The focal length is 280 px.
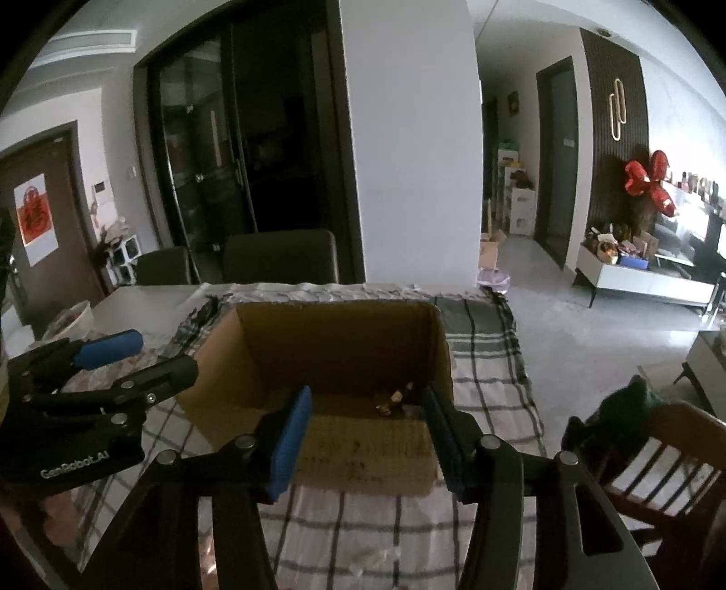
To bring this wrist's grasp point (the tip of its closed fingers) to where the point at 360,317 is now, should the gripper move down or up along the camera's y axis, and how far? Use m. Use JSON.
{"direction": "up", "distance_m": 0.031}

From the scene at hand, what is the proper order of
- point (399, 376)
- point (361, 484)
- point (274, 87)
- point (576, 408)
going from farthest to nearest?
point (274, 87) → point (576, 408) → point (399, 376) → point (361, 484)

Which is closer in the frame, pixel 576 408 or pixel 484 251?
pixel 576 408

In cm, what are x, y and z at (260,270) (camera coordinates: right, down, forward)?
(-29.7, -11.7, 73.3)

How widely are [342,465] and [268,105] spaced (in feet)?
5.53

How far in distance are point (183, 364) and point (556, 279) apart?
2616 mm

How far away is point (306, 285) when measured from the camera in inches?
25.77

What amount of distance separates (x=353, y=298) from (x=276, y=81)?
1421 mm

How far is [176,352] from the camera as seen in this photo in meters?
0.48

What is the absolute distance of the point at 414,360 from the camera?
1.031ft

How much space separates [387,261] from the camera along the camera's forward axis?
4.656ft

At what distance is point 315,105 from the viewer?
1.16 metres

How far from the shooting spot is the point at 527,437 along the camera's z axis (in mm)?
278

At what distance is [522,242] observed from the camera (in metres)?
2.81

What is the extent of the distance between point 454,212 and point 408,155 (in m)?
0.34

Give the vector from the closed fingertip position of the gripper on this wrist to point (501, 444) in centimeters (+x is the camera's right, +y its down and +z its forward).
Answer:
(4.0, 0.5, -5.6)

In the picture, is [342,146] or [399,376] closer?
[399,376]

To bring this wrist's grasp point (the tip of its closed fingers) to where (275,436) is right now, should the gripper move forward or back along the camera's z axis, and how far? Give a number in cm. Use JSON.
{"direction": "back", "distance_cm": 4.7}

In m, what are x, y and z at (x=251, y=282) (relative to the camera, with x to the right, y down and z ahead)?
(-0.327, -0.087, 0.740)

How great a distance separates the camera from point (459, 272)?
1388 mm

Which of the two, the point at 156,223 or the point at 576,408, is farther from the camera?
the point at 156,223

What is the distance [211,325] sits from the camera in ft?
1.80

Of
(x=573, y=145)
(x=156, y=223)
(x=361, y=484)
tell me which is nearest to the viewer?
(x=361, y=484)

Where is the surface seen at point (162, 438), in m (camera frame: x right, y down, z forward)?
(-0.306, 0.188, 0.303)

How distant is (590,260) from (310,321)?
221.6 cm

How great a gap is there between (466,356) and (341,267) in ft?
4.07

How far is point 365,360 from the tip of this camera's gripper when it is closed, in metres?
0.20
